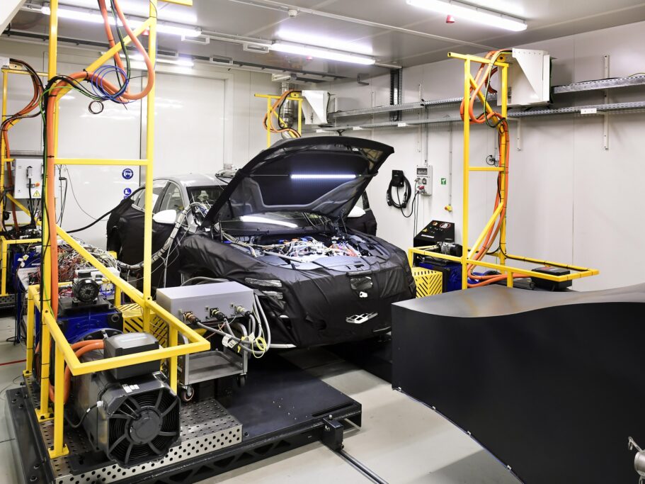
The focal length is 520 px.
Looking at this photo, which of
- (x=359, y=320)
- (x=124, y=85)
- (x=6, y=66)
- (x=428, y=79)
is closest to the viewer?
(x=124, y=85)

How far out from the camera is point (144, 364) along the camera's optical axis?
2.40m

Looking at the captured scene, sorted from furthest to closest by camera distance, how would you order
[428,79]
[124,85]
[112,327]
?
[428,79] > [112,327] > [124,85]

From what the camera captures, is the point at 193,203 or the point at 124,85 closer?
the point at 124,85

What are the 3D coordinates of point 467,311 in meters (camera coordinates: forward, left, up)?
(2.44, -0.67, -0.32)

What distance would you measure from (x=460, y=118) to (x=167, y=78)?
16.3 feet

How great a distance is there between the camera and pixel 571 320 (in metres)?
1.88

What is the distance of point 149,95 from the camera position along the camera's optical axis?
265 centimetres

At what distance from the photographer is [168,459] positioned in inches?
102

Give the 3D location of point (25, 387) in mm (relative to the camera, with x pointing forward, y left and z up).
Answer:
(3318, 1903, -931)

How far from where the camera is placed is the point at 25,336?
461 cm

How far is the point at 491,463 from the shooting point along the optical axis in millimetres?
3005

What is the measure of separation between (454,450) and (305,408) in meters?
0.93

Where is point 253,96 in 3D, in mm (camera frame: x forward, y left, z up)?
(9927, 1321, 2759)

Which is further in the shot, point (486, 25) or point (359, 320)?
point (486, 25)

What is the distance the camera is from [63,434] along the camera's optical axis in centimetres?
257

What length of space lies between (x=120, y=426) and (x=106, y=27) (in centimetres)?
188

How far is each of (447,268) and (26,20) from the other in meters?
5.85

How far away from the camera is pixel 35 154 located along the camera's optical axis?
698 centimetres

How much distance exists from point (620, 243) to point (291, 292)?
170 inches

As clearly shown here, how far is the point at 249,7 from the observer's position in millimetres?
5653

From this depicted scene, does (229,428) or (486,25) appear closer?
(229,428)

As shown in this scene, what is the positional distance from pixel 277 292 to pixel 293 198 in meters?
1.12
